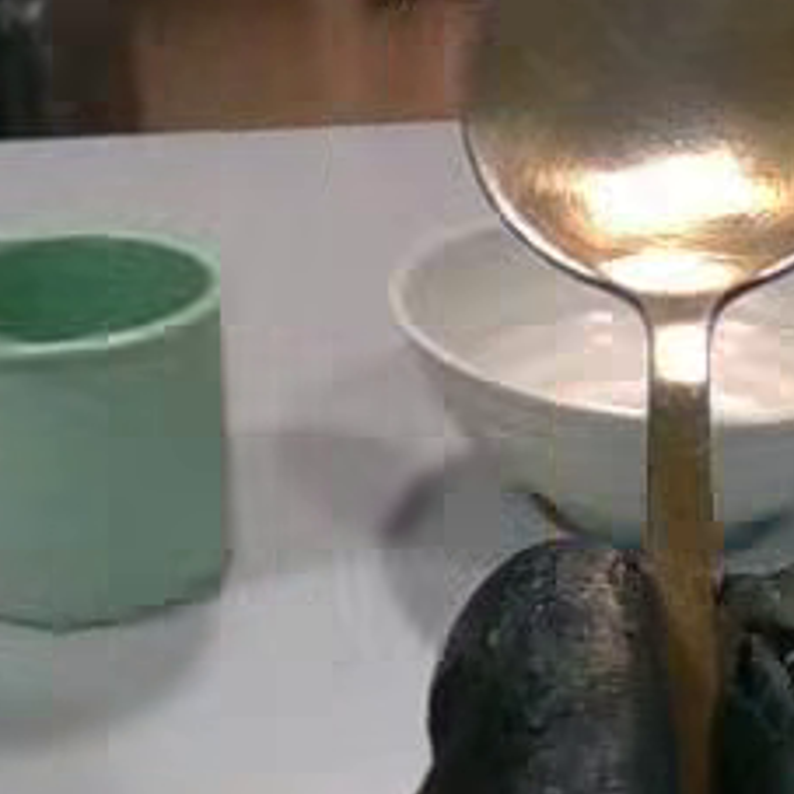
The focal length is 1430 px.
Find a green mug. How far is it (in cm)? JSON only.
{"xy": [71, 421], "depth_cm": 33.6}
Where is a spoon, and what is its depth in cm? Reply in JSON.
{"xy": [687, 113], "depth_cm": 13.3}
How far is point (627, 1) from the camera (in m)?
0.14
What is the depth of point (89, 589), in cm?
36.1
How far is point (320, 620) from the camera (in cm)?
37.7
